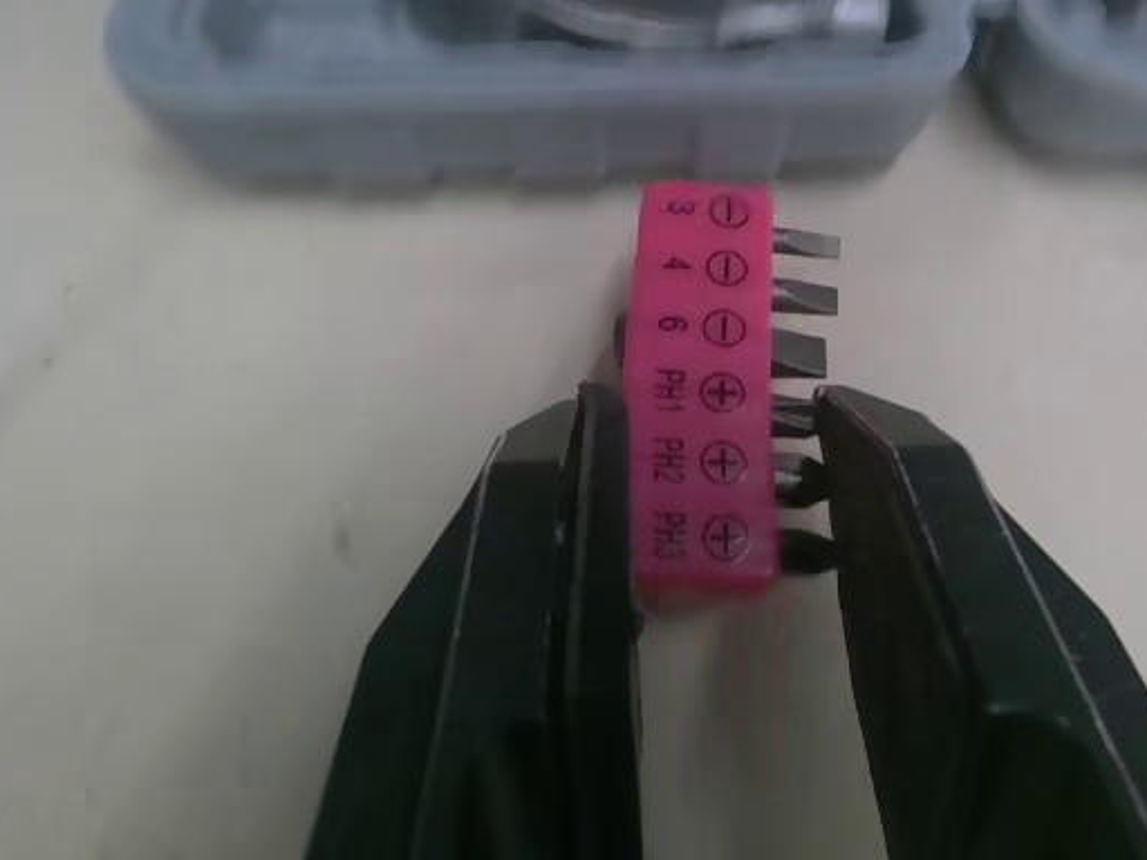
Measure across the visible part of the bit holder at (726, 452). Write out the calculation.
Actual size ≈ 4.7 cm
Edges: (723, 596), (733, 186)
Size in the image = sqrt((733 - 723)^2 + (596 - 186)^2) = 410 px
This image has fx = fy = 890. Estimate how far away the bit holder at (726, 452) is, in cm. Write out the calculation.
Distance = focal length * actual size / size in the image = 890 * 4.7 / 410 = 10.2 cm
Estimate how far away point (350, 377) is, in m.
0.112
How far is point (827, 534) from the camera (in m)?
0.102
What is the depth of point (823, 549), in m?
0.098
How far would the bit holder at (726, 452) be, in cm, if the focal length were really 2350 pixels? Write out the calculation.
Distance = focal length * actual size / size in the image = 2350 * 4.7 / 410 = 26.9 cm
